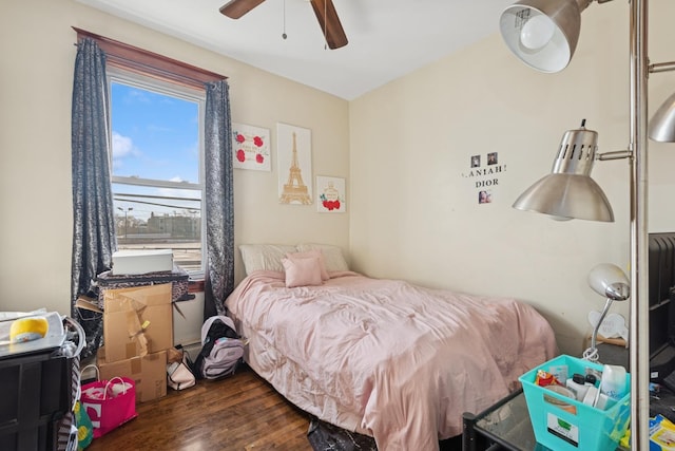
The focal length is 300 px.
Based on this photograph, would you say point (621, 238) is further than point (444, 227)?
No

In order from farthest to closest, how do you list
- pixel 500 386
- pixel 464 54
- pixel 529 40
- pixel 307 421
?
pixel 464 54 → pixel 307 421 → pixel 500 386 → pixel 529 40

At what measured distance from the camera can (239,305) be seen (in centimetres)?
254

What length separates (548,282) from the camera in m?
2.16

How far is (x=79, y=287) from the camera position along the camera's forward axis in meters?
2.10

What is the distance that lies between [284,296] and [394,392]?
125 centimetres

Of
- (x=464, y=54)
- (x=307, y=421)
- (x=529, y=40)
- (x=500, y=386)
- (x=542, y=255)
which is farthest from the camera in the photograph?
(x=464, y=54)

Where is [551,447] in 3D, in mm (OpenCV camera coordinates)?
(586, 607, 832)

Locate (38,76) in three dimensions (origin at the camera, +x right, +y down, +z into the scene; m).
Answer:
(-2.00, -1.00, 2.03)

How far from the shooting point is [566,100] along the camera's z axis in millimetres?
2078

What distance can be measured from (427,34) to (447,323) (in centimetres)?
227

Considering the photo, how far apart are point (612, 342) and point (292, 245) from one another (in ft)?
8.52

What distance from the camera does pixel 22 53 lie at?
1.98m

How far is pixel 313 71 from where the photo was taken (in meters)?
3.12

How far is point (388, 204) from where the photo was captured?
3334 millimetres

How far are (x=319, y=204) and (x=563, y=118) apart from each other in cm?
234

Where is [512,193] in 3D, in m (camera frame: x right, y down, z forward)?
(1.36, -0.25, 2.36)

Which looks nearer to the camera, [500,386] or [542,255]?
[500,386]

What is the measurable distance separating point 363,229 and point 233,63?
219 centimetres

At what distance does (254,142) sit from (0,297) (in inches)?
84.4

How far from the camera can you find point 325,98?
11.9 feet

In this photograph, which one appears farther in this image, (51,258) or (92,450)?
(51,258)

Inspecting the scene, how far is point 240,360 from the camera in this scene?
2586 mm
